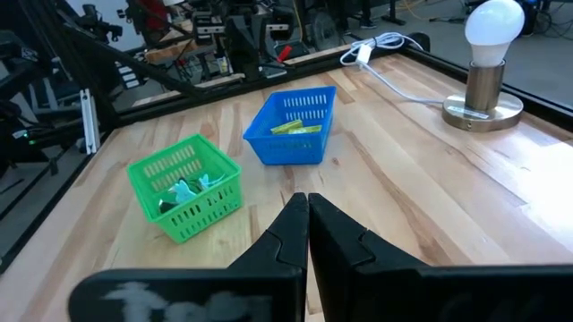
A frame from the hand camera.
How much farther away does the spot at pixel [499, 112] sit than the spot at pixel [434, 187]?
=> 64 mm
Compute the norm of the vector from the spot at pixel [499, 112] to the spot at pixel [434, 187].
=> 167 mm
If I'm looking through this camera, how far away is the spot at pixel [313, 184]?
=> 374 mm
